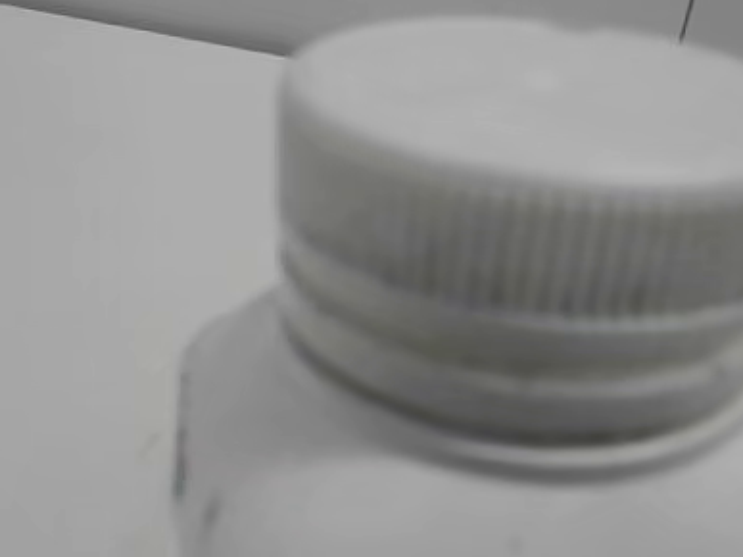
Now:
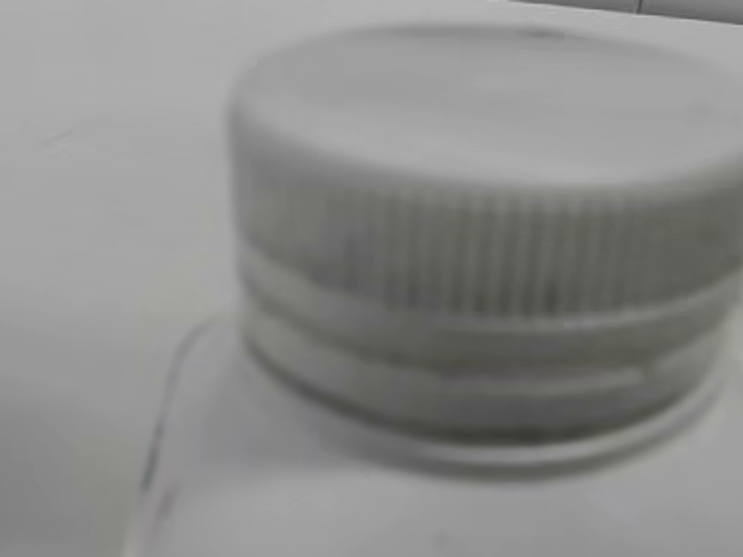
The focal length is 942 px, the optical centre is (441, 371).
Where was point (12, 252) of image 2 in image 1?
out of view
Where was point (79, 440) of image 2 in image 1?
out of view
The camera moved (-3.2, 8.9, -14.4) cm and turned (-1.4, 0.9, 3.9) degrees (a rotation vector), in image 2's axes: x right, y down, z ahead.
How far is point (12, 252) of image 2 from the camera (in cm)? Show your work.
In image 1: out of view, so can't triangulate
Estimated depth ≈ 30.2 cm
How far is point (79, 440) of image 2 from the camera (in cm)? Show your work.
In image 1: out of view, so can't triangulate
Estimated depth ≈ 22.7 cm
